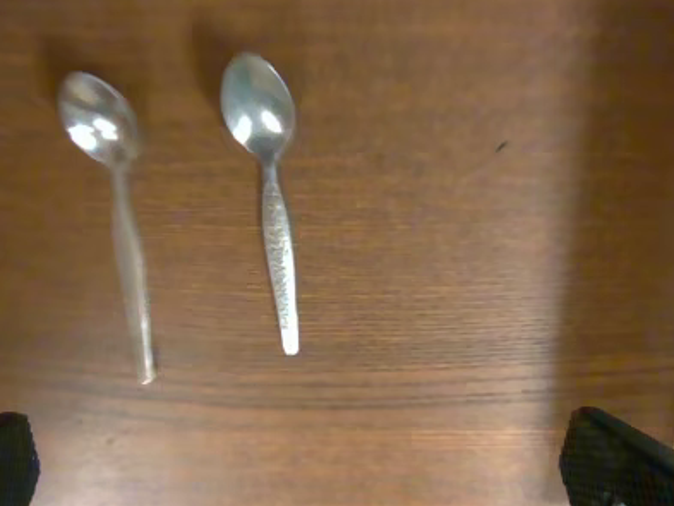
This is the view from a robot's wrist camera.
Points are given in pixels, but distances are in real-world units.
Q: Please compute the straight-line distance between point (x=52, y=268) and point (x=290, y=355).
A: Approximately 11.4 centimeters.
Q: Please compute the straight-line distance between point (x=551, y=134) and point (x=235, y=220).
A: Approximately 13.6 centimeters.
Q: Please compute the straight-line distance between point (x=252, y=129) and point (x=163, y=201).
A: Approximately 5.2 centimeters.
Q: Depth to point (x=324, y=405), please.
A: It's about 26.5 centimeters away.
